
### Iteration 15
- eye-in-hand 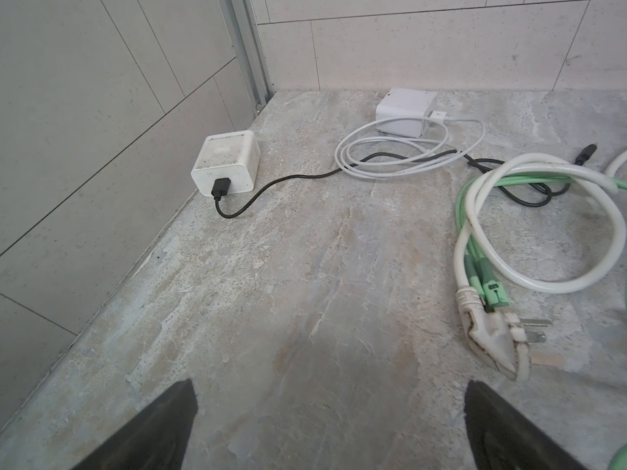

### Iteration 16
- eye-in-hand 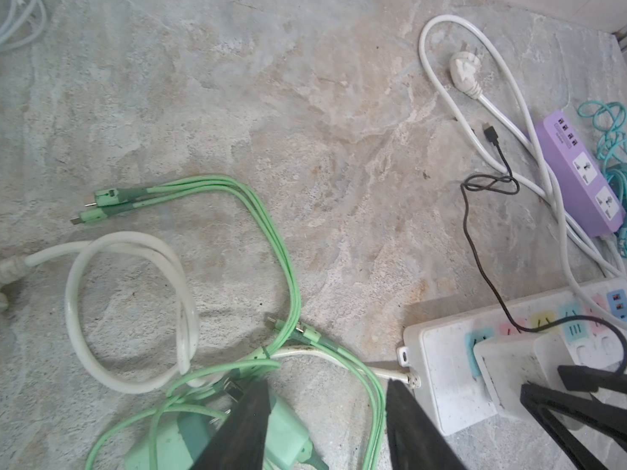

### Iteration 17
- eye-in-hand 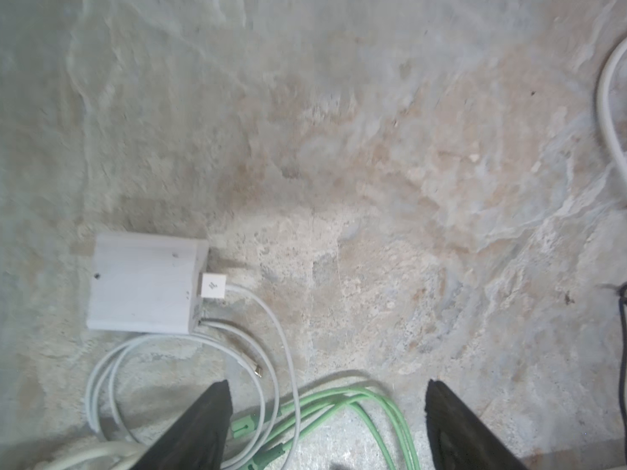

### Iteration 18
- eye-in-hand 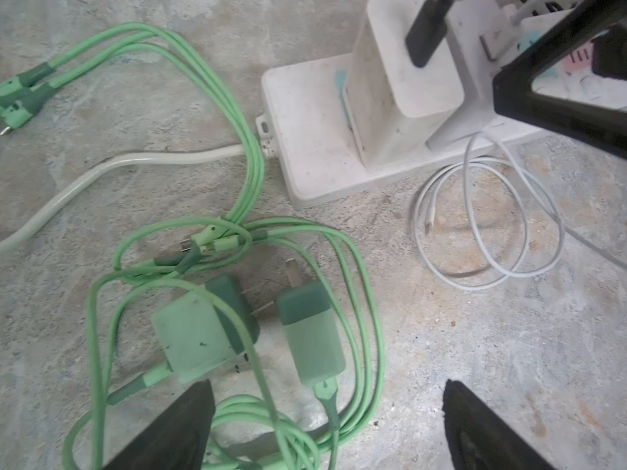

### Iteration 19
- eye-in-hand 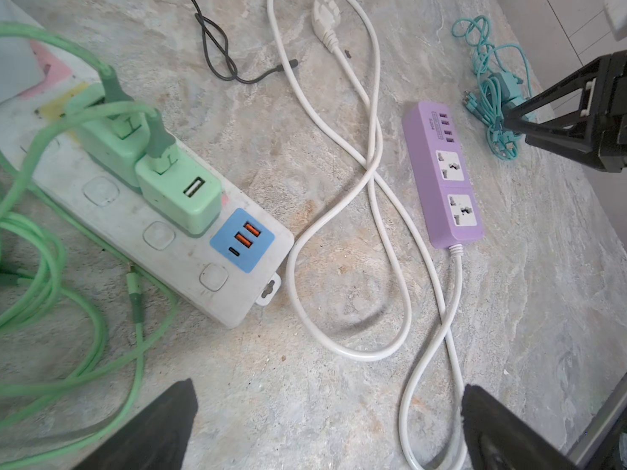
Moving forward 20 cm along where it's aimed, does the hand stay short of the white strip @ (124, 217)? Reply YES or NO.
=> NO
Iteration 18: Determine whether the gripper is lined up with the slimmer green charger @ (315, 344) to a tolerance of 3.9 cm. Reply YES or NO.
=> YES
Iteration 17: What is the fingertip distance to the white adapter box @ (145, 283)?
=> The Euclidean distance from the gripper fingertips to the white adapter box @ (145, 283) is 11.8 cm.
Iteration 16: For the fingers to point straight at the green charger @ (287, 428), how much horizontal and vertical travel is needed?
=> Aligning the claw with the green charger @ (287, 428) in the end effector's frame takes 2.5 cm left and 10.0 cm down.
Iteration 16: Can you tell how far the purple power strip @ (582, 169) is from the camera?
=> The purple power strip @ (582, 169) lies at roughly 36.2 cm from the camera.
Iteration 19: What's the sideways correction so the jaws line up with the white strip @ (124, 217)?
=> With respect to the gripper tips, the lateral displacement of the white strip @ (124, 217) is 12.5 cm left.
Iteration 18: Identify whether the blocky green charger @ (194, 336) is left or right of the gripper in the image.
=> To bring the tool in line with the blocky green charger @ (194, 336), nudge it left.
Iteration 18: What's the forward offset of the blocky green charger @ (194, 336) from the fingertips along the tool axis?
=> The axial distance from the jaws to the blocky green charger @ (194, 336) is 5.1 cm.
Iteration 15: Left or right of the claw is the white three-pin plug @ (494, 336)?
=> In the photo, the white three-pin plug @ (494, 336) is found to the right of the gripper.
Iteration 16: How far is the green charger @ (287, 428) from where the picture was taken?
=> The estimated depth of the green charger @ (287, 428) from the camera is 18.3 cm.
